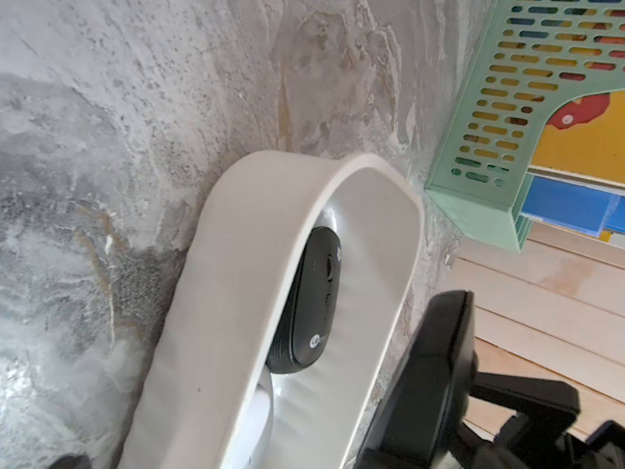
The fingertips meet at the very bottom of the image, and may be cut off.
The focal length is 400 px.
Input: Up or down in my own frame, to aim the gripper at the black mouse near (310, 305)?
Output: down
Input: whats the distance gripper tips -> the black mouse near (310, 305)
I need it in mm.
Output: 157 mm
